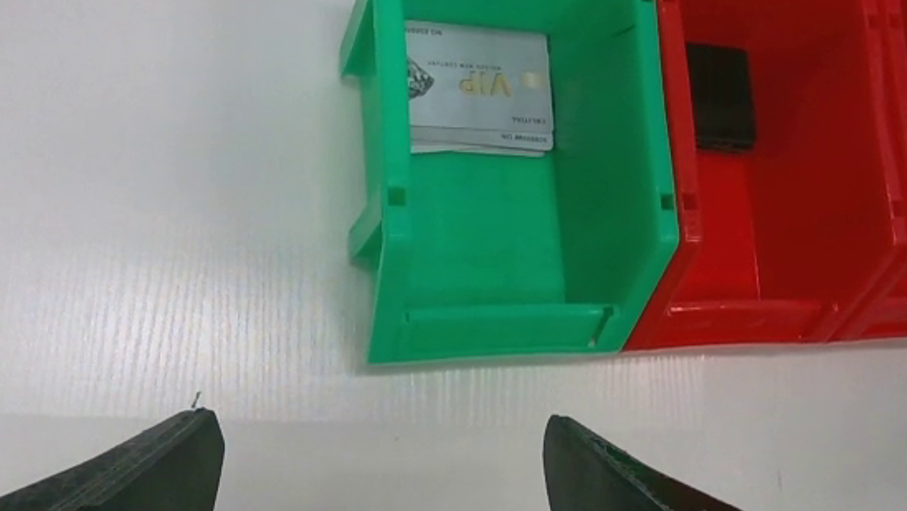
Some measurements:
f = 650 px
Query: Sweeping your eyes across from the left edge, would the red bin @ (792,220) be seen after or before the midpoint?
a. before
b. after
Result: b
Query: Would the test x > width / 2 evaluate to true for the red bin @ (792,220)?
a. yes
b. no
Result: a
